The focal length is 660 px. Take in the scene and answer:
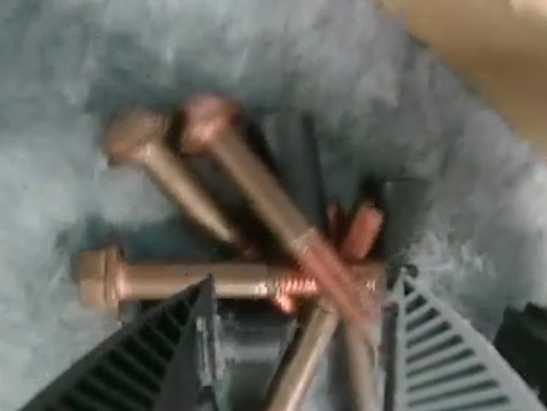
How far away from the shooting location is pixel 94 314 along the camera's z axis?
0.16 meters

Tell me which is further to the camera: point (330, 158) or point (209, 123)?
point (330, 158)

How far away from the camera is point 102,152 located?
157mm

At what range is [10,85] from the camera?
148mm

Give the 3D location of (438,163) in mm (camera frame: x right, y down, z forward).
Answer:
(48, -12, 195)

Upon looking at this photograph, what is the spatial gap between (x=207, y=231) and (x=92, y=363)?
6.2 centimetres

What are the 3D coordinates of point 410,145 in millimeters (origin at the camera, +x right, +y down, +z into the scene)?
(39, -17, 191)

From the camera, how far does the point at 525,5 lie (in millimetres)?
151

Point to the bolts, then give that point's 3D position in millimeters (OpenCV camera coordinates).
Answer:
(273, 206), at (0, 0, 159)

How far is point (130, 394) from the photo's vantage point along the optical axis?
101 mm

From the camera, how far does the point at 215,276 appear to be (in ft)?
0.52

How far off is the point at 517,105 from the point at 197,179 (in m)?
0.10

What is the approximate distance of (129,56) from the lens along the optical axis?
0.16 metres

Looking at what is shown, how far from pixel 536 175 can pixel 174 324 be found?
0.14m

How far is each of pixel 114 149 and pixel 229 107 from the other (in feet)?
0.10

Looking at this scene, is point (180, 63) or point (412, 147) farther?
point (412, 147)

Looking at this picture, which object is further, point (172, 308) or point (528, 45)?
point (528, 45)

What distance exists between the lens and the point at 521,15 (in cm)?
15.4
